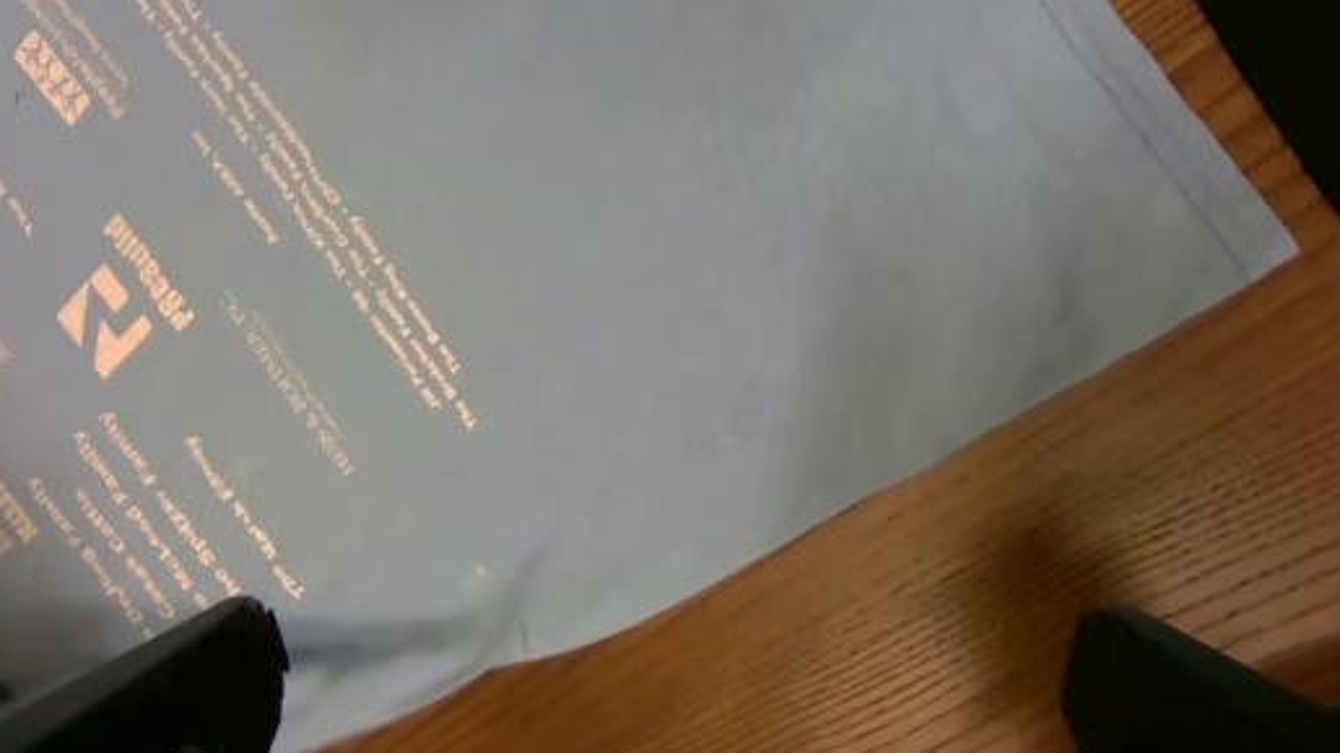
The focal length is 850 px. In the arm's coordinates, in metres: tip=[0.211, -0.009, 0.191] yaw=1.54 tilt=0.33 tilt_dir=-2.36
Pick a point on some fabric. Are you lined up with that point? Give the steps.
Fabric: at (481, 224)
Going straight down, the gripper lands at: (821, 326)
Error right in the image ≈ -0.126 m
Error up in the image ≈ 0.031 m
Image right, in the arm's axes = (cos(yaw), sin(yaw)) = (cos(1.54), sin(1.54)) = (0.031, 1.000)
Image up, in the arm's axes = (-sin(yaw), cos(yaw)) = (-1.000, 0.031)
Move = error right · image right + error up · image up = -0.126 · (0.031, 1.000) + 0.031 · (-1.000, 0.031) = (-0.035, -0.125) m
Target = tip + move = (0.211, -0.009) + (-0.035, -0.125) = (0.176, -0.134) m
Distance to move = √((-0.035)² + (-0.125)²) = 0.130 m
Lined up (within 0.02 m)? 0.130 ≥ 0.02, so no
